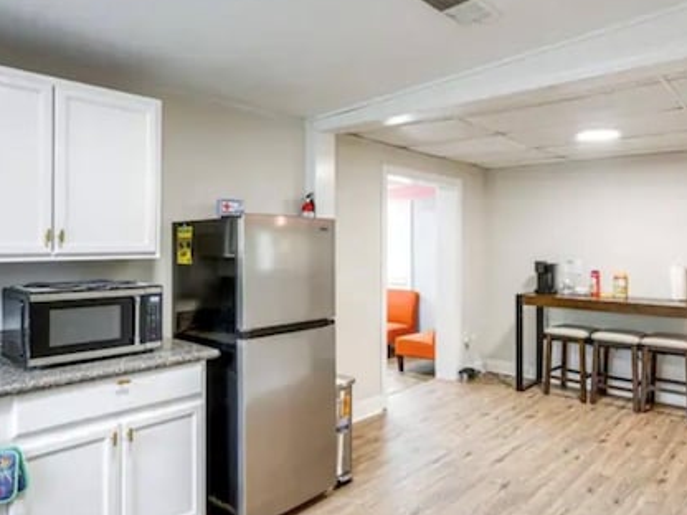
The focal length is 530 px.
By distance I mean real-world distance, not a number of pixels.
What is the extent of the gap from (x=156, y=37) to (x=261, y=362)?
1.60 metres

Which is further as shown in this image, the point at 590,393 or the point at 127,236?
the point at 590,393

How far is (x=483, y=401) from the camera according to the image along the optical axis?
4717 millimetres

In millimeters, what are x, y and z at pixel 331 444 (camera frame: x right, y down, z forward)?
(-59, 1058, 3062)

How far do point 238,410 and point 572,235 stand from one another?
12.7ft

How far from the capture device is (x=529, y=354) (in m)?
5.48

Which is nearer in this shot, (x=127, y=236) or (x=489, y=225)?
(x=127, y=236)

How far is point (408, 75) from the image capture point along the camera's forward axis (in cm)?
290

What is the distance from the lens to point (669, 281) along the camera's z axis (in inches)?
178

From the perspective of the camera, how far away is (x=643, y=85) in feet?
8.82

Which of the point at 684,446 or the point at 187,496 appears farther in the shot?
the point at 684,446

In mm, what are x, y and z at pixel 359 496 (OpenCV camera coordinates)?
(100, 1357, 3076)

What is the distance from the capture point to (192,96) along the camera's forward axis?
3.31 meters

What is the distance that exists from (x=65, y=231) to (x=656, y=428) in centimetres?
419

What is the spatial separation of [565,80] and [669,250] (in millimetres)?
2978

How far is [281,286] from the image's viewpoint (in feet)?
9.25

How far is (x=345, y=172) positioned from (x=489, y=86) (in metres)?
1.71

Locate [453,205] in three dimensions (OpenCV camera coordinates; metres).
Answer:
(1.15, -0.54, 5.41)

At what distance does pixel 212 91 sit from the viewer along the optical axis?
129 inches

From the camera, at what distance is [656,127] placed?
3627mm

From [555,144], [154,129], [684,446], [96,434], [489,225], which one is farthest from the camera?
[489,225]

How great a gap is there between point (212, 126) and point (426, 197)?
389 centimetres

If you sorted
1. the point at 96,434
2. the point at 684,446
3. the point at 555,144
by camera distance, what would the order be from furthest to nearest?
the point at 555,144 > the point at 684,446 > the point at 96,434
